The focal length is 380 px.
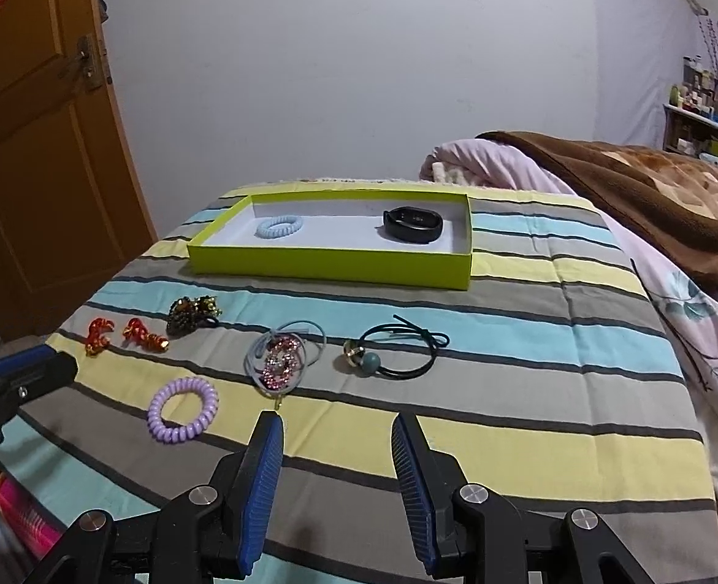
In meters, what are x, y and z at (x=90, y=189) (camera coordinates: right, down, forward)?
(-0.829, -0.347, 0.934)

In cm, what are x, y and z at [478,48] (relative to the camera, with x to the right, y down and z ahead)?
(49.6, -99.7, 124.8)

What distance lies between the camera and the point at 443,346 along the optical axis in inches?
10.10

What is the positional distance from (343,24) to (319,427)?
1403mm

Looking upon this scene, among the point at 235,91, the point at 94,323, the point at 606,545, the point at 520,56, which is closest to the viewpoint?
the point at 606,545

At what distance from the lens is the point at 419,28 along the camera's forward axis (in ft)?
3.860

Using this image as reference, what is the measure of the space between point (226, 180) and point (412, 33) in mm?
922

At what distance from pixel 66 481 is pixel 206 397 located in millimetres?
120

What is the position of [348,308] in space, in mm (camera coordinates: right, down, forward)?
(-8, 14, 304)

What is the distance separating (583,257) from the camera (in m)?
0.340

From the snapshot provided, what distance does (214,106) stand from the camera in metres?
1.197

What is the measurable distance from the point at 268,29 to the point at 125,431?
137.1 cm

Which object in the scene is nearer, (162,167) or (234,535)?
(234,535)

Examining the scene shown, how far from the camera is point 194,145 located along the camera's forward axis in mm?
1255

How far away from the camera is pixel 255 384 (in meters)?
0.241

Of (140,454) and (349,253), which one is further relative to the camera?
(349,253)

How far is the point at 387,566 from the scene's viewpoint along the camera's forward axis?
13.6 cm

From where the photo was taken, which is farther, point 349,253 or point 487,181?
point 487,181

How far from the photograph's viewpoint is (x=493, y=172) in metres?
0.682

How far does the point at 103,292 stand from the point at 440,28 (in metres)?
1.455

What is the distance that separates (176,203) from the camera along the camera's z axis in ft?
4.442

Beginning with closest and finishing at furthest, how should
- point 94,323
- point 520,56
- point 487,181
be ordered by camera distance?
1. point 94,323
2. point 487,181
3. point 520,56

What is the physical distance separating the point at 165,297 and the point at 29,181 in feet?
3.665
